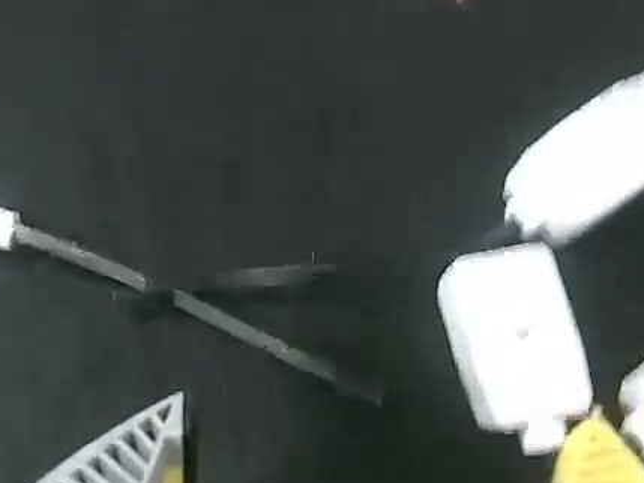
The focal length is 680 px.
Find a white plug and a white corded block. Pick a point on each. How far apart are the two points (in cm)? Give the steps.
White plug: pixel (608, 150), depth ≈ 22.0 cm
White corded block: pixel (502, 299), depth ≈ 20.5 cm
Difference in the image plane ≈ 6.3 cm
Depth difference = 22.0 - 20.5 = 1.5 cm
Straight-line distance = sqrt(difference in the image plane^2 + depth difference^2) = sqrt(6.3^2 + 1.5^2) = 6.5 cm
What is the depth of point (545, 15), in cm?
26.4
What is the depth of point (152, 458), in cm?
11.0
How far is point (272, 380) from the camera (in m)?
0.22
